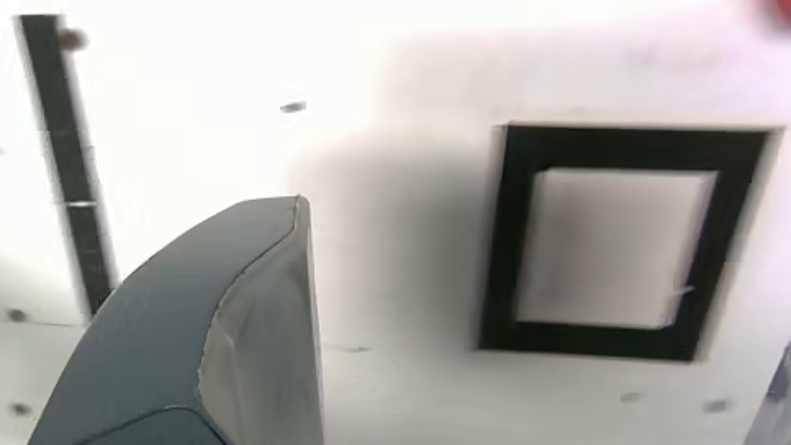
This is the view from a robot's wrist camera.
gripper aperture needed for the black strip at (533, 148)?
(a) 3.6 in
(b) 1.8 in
a
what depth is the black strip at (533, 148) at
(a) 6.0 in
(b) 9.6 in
b
